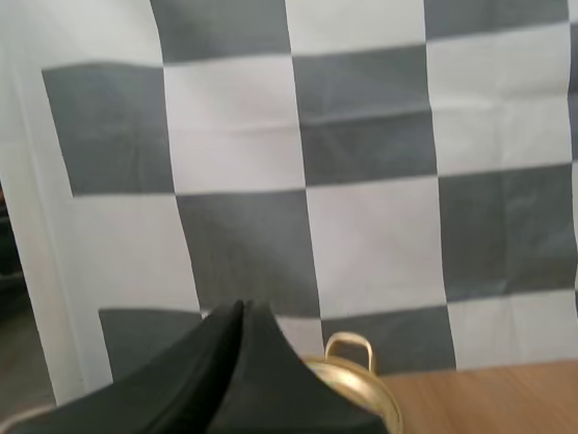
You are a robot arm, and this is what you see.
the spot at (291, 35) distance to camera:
47 centimetres
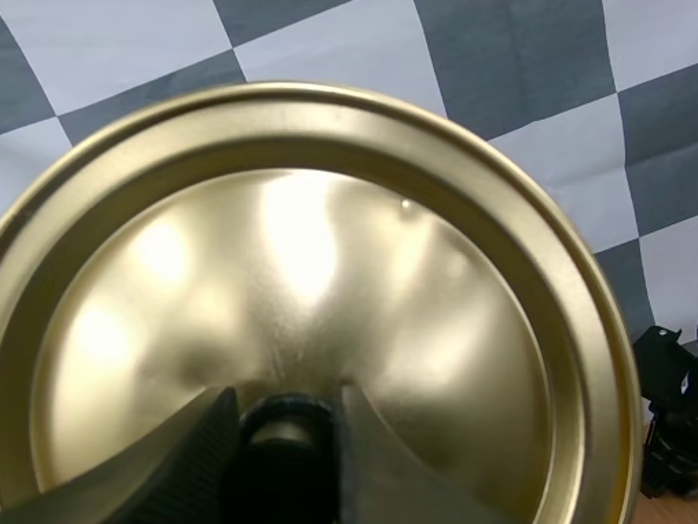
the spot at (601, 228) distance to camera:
56 centimetres
